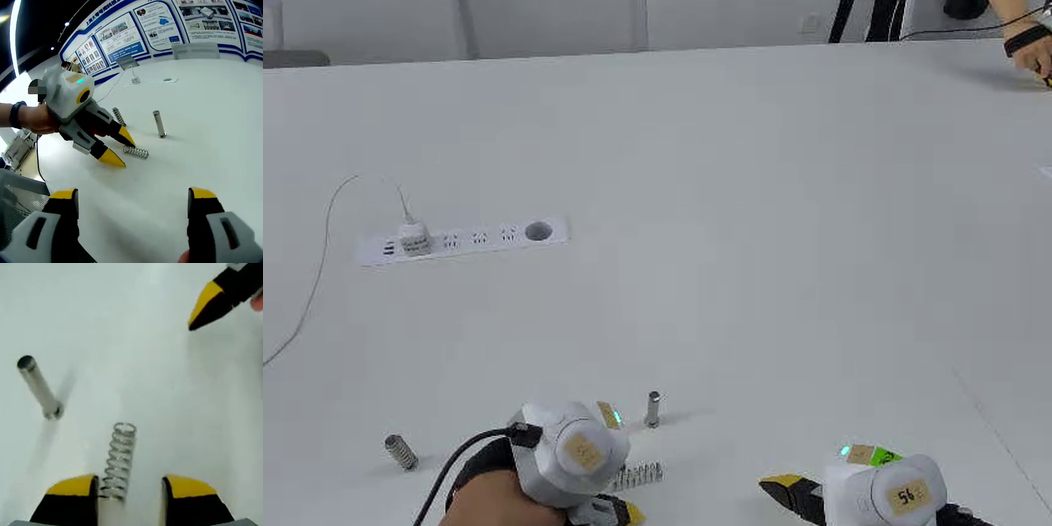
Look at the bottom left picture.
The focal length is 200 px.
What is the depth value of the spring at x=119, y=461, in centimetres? Looks like 12.8 centimetres.
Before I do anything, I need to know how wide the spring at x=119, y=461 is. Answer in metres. Probably around 0.017 metres.
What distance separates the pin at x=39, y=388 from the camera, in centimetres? Roughly 11.7 centimetres.
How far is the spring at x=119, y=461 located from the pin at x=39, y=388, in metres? Roughly 0.070 metres.
